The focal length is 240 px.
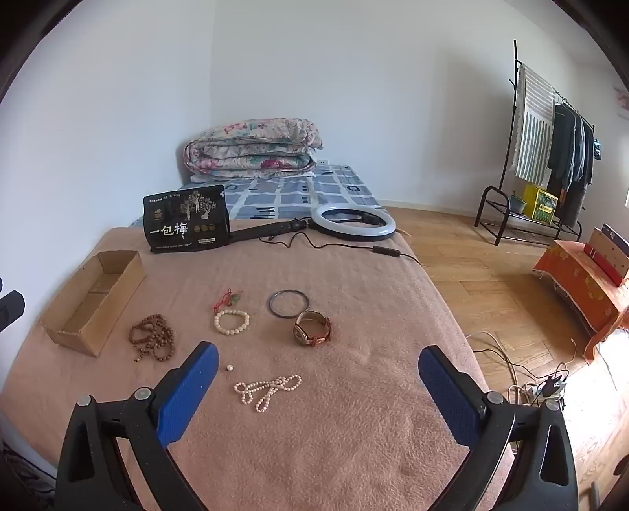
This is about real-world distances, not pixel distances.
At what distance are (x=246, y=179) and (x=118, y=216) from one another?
70.0cm

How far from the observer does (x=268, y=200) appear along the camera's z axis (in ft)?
2.987

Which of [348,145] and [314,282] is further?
[348,145]

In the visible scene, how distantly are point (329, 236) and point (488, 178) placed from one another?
1951 mm

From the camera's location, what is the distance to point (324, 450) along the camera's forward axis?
0.724ft

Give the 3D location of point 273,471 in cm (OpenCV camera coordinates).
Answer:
(-4.7, 21.8, 19.5)

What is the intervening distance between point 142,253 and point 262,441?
57.8cm

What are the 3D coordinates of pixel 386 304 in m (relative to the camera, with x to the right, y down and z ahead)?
(0.128, 0.057, 0.425)

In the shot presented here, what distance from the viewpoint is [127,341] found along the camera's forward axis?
31.2 centimetres

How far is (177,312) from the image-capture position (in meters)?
0.382

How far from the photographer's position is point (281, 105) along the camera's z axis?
4.454 ft

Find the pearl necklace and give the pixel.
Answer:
(267,389)

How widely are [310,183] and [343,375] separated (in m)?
0.977

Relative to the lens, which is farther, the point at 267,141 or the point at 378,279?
the point at 267,141

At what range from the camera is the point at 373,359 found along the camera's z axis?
13.05 inches

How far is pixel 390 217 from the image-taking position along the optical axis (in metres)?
0.716

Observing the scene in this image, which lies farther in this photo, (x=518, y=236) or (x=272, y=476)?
(x=518, y=236)

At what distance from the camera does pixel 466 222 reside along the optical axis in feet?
5.674
